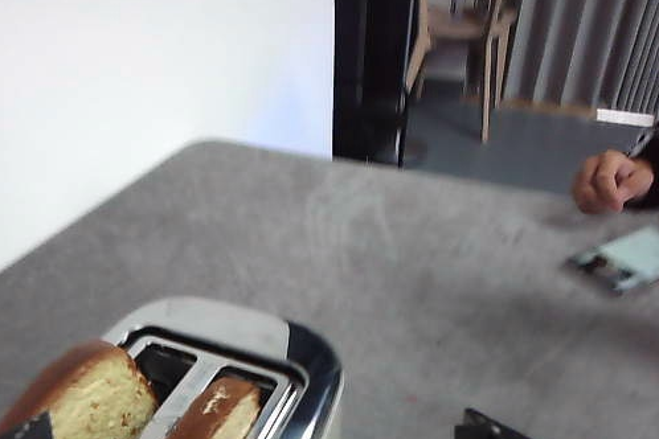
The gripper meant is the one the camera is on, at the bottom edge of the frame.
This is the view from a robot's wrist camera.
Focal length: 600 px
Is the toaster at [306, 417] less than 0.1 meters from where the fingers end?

no

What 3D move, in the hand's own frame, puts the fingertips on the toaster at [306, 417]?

right 0.026 meters / down 0.095 meters / forward 0.167 meters

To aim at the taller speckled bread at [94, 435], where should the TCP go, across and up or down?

left 0.085 meters / down 0.099 meters

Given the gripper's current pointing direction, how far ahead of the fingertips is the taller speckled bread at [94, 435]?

0.155 meters

